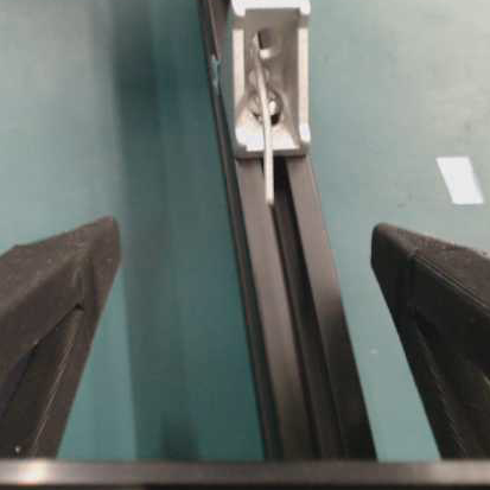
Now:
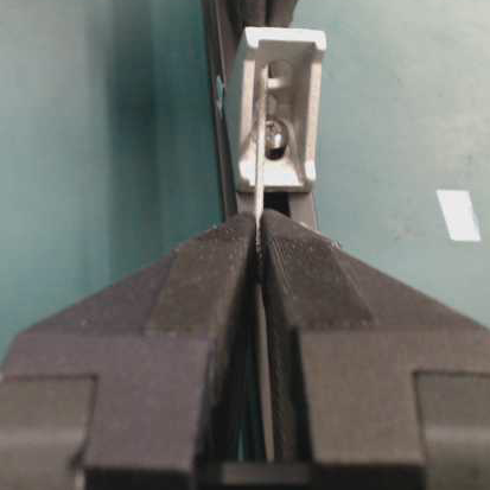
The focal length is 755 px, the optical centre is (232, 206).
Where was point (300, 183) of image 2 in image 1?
[296, 146]
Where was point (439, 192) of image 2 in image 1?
[439, 160]
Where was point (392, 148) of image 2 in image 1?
[390, 122]
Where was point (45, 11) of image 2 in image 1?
[49, 15]
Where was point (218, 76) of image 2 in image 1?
[213, 55]
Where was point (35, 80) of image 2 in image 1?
[42, 78]
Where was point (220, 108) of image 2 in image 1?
[216, 86]
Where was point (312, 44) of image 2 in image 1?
[297, 10]
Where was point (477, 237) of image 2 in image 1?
[479, 200]
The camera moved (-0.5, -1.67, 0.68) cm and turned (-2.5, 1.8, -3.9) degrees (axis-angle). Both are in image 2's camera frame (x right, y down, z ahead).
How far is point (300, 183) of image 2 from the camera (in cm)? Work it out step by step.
Match in image 1: (296, 146)
Lens distortion: small
Corrected for the turn = (296, 146) rotated by (2.5, -1.8, 3.9) degrees = (277, 117)
Parallax in y = 117 − 183 = -66 px
Pixels from centre = 117 − 206 = -89 px
Depth = (focal length × move down − pixels from centre × move ahead) ÷ parallax = (755 × (-1.67) − (-89) × 0.68) ÷ (-66) = (-1260.85 − (-60.52)) ÷ (-66) = -1200.33 ÷ (-66) = 18.2 cm
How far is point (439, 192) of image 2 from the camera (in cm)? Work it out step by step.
Match in image 1: (439, 160)
Lens distortion: small
Corrected for the turn = (439, 160) rotated by (2.5, -1.8, 3.9) degrees = (418, 141)
Parallax in y = 141 − 192 = -51 px
Pixels from centre = 141 − 206 = -65 px
Depth = (focal length × move down − pixels from centre × move ahead) ÷ parallax = (755 × (-1.67) − (-65) × 0.68) ÷ (-51) = (-1260.85 − (-44.2)) ÷ (-51) = -1216.65 ÷ (-51) = 23.9 cm
